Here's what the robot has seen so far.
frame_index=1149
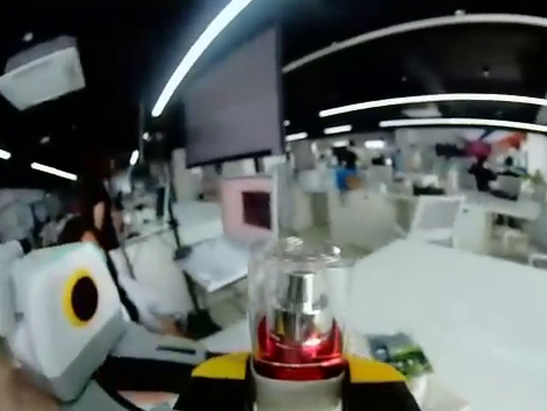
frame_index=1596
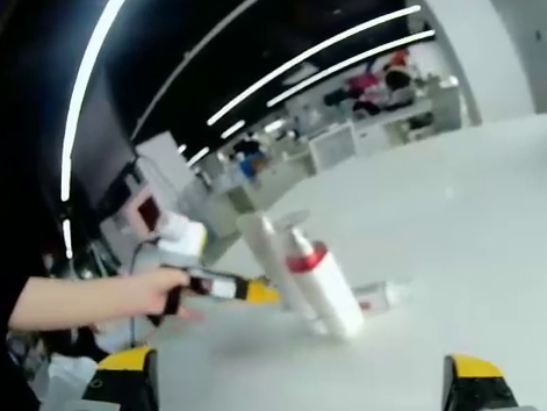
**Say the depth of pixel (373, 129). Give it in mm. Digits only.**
2206

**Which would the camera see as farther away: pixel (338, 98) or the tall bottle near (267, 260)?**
pixel (338, 98)

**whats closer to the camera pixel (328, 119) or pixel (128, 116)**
pixel (128, 116)

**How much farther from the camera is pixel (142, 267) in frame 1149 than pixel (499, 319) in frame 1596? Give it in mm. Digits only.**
1431

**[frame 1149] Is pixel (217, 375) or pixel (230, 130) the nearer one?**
pixel (217, 375)

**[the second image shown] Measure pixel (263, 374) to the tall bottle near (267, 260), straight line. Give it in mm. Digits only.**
163

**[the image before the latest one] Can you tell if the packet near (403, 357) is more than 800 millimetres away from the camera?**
No

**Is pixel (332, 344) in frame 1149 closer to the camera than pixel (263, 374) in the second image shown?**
Yes

